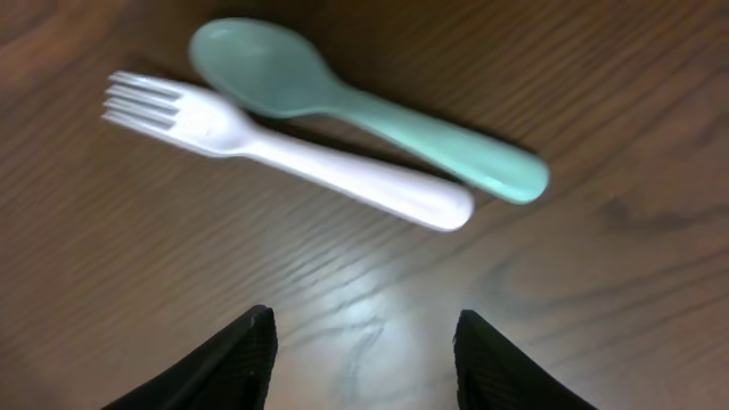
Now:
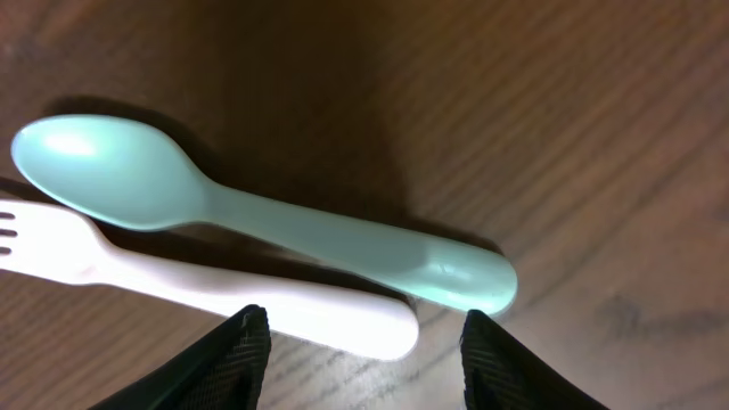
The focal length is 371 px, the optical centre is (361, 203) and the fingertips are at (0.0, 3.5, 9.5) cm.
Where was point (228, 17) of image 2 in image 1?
out of view
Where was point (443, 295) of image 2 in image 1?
[494, 184]
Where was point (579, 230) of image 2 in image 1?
[596, 146]
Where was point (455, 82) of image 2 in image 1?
[525, 20]
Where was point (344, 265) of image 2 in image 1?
[425, 155]
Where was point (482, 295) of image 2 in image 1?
[522, 186]
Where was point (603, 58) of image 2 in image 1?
[639, 11]
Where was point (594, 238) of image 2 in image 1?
[606, 153]
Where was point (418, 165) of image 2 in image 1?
[487, 83]
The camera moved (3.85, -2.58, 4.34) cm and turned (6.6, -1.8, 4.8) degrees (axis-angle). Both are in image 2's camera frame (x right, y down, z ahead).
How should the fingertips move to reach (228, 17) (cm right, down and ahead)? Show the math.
Match in image 1: out of view, so can't triangulate
Depth ≈ 11.4 cm
Right of the camera = (x − centre x) × depth ÷ focal length = (228 − 361) × 11.4 ÷ 371 = -4.1 cm
Down from the camera = (y − centre y) × depth ÷ focal length = (17 − 203) × 11.4 ÷ 371 = -5.7 cm
From the fingertips = (right, down, depth) − fingertips = (-4.1, -5.7, 11.4) − (0.0, 3.5, 9.5) = (-4.1, -9.2, 1.9) cm
Between the fingers? no
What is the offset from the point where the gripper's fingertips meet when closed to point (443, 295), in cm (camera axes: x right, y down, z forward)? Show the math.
Match in image 1: (494, 184)
Lens distortion: small
Corrected for the turn = (494, 184) rotated by (-6.6, 1.8, -4.8) degrees = (507, 215)
Shift in y = 215 − 295 = -80 px
Pixels from centre = 215 − 203 = 12 px
Depth = (focal length × move down − pixels from centre × move ahead) ÷ shift = (371 × (-2.58) − 12 × 4.34) ÷ (-80) = (-957.18 − 52.08) ÷ (-80) = -1009.26 ÷ (-80) = 12.6 cm
Right of the camera = (x − centre x) × depth ÷ focal length = (443 − 361) × 12.6 ÷ 371 = 2.8 cm
Down from the camera = (y − centre y) × depth ÷ focal length = (295 − 203) × 12.6 ÷ 371 = 3.1 cm
From the fingertips = (right, down, depth) − fingertips = (2.8, 3.1, 12.6) − (0.0, 3.5, 9.5) = (2.8, -0.4, 3.1) cm
Between the fingers? no
